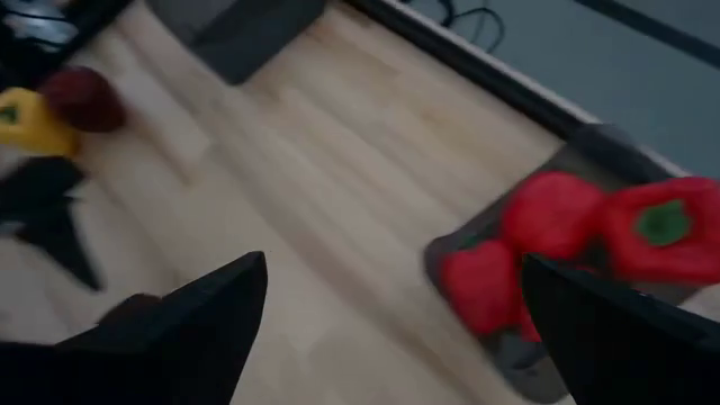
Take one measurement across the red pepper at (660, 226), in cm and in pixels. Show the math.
True size ≈ 6.4 cm
Edge pixels: (660, 182), (660, 281)
Size in the image = 281 − 182 = 99 px
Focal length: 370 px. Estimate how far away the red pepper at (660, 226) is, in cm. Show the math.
Depth = focal length × true size ÷ size in the image = 370 × 6.4 ÷ 99 = 23.9 cm
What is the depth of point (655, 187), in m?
0.240
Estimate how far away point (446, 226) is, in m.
0.371
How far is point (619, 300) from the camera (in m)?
0.074
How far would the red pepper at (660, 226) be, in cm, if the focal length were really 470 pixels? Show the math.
Depth = focal length × true size ÷ size in the image = 470 × 6.4 ÷ 99 = 30.4 cm
